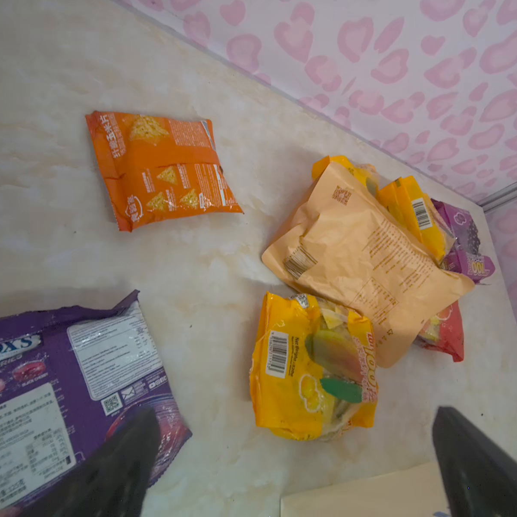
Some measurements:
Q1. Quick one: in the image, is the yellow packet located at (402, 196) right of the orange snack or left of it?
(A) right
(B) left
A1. A

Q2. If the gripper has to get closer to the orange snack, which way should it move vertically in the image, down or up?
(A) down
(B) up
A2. B

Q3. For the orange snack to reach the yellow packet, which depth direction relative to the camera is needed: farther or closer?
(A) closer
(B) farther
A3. B

